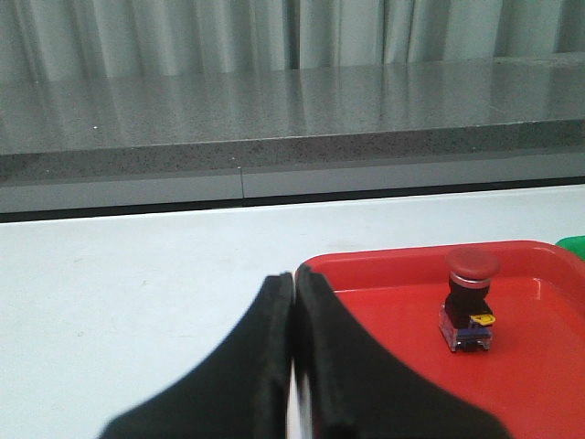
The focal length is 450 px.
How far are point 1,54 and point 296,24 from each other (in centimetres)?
71.7

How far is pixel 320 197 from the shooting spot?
0.645 m

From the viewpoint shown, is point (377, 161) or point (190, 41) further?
point (190, 41)

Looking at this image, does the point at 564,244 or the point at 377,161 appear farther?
the point at 377,161

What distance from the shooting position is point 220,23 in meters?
1.109

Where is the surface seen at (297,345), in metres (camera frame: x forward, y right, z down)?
(0.107, 0.001, 0.035)

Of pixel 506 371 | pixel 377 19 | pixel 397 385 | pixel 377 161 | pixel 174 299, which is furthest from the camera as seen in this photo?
pixel 377 19

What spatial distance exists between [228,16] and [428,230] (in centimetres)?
80.8

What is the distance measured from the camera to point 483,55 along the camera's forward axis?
1182 millimetres

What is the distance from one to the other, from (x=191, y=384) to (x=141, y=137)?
61.1cm

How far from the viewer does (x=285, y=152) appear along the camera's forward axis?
1.987ft

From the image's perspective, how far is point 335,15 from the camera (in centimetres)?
114.2

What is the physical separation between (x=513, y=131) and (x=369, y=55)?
2.056 ft

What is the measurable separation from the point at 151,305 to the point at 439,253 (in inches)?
11.21

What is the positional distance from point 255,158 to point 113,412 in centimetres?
35.9

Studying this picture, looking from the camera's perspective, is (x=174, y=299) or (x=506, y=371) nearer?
(x=506, y=371)

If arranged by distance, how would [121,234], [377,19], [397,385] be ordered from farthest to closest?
[377,19]
[121,234]
[397,385]

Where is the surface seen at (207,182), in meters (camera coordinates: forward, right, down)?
(0.623, -0.119, -0.023)

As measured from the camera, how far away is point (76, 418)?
0.323m

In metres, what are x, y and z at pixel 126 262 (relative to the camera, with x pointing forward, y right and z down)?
(0.513, -0.190, 0.072)

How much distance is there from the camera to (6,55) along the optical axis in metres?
1.090

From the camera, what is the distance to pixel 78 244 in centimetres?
55.5

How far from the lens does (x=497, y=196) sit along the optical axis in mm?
618
